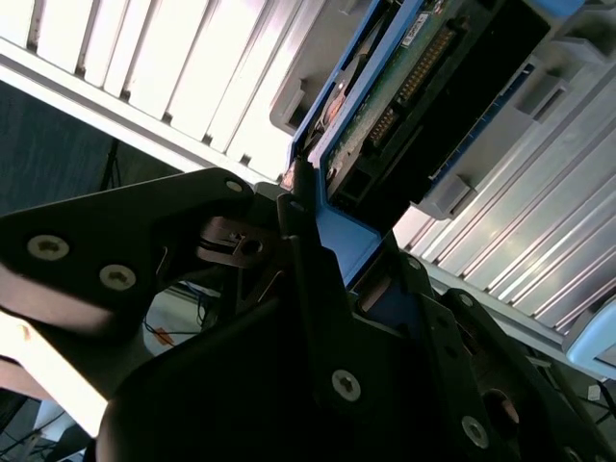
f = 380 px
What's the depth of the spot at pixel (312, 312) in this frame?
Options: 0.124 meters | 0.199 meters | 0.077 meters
0.077 meters

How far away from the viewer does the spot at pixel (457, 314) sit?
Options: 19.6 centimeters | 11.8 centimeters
11.8 centimeters

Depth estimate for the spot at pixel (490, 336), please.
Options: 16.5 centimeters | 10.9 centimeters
10.9 centimeters

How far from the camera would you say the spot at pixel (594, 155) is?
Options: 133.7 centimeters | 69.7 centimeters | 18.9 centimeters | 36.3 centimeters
36.3 centimeters

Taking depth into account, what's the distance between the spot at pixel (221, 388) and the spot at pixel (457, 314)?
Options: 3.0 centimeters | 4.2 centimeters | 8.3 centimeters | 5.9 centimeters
8.3 centimeters

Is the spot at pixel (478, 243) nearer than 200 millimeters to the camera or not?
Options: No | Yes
No

